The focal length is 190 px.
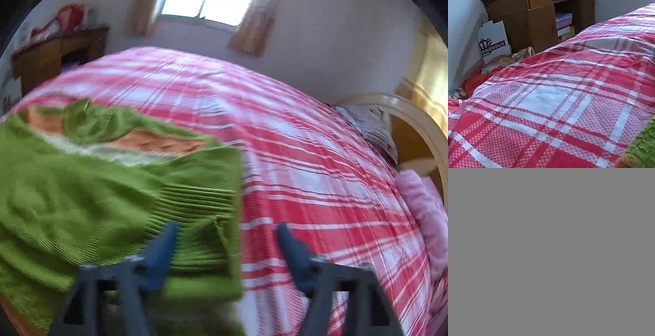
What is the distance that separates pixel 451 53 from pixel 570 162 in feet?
5.28

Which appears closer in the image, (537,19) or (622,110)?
(622,110)

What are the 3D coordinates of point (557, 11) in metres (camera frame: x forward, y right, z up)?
(1.892, 0.023, 0.780)

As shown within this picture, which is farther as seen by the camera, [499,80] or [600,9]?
[600,9]

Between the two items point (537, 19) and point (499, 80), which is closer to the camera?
point (499, 80)

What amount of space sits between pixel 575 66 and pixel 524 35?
1.34m

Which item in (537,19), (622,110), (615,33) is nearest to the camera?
(622,110)

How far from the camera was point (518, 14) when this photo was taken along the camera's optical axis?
4.630 feet

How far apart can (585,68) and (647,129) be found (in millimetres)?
123

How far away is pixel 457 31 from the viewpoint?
1422 mm

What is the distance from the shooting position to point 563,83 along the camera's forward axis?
193 mm

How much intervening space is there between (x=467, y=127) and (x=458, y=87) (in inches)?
61.18

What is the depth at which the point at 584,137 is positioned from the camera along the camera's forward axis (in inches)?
4.94

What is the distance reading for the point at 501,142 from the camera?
14.1 centimetres

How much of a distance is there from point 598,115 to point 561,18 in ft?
5.63

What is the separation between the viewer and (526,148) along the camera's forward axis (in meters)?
0.13

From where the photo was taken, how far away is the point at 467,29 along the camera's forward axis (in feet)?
4.91

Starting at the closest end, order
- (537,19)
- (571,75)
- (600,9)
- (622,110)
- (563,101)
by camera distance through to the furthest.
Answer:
(622,110) → (563,101) → (571,75) → (537,19) → (600,9)

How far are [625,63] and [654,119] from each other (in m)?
0.12

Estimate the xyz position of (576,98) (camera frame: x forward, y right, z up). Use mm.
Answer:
(166, 22, -13)

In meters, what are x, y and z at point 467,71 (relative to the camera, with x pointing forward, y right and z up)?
(1.572, -0.764, 0.151)

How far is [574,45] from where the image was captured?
0.29 m

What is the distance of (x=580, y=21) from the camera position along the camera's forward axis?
1.93 meters
